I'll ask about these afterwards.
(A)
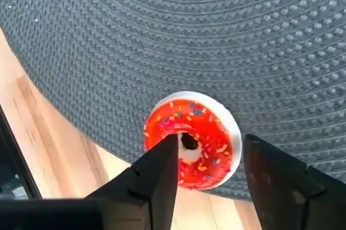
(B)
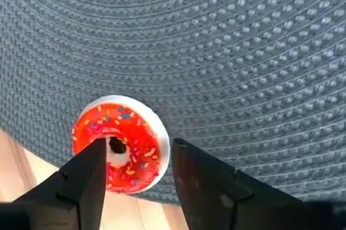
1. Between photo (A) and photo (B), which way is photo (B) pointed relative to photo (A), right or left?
right
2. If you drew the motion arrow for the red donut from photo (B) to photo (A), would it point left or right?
right
